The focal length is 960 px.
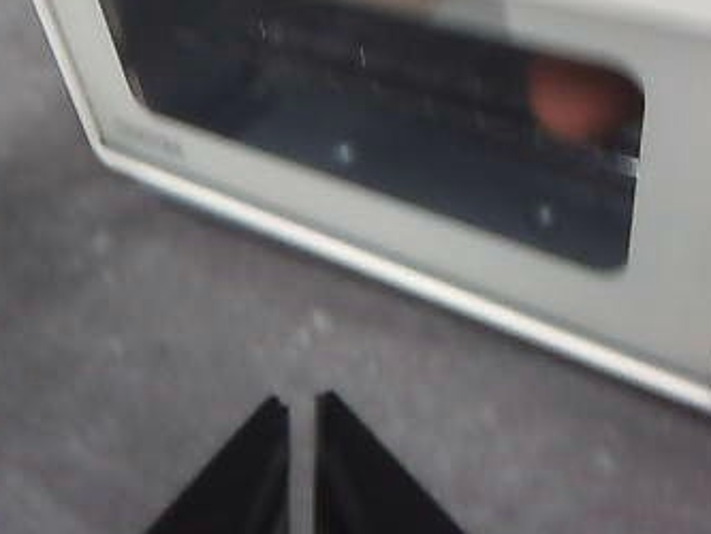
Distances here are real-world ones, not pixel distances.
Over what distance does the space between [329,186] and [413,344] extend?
0.246 ft

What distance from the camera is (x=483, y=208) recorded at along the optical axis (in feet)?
1.185

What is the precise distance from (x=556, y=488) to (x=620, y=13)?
0.576 ft

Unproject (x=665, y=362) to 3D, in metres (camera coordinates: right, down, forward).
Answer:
(0.103, 0.031, 0.334)

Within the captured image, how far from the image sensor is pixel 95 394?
1.309 ft

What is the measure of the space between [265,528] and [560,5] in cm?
19.6

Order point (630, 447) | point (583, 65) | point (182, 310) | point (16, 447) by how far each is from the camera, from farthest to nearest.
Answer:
point (182, 310)
point (16, 447)
point (630, 447)
point (583, 65)

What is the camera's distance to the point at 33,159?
1.683 ft

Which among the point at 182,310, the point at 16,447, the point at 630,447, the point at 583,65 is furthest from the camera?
the point at 182,310

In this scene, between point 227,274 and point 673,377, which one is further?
point 227,274

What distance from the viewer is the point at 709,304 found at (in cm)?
30.3

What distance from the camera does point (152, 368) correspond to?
0.405 metres

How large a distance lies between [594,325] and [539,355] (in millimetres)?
51

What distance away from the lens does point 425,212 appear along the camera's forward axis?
0.354 meters

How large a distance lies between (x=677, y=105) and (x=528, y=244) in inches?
3.44

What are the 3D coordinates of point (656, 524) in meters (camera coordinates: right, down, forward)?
(0.100, 0.086, 0.338)

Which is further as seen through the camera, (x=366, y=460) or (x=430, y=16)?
(x=430, y=16)

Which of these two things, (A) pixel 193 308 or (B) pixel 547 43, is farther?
(A) pixel 193 308

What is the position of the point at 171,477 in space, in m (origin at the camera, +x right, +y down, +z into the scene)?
(-0.070, 0.079, 0.368)

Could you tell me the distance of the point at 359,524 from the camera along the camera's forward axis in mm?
89

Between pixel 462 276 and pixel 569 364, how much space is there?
5.8cm

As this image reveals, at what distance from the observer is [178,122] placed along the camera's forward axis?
1.338ft

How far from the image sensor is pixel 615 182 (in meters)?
0.302
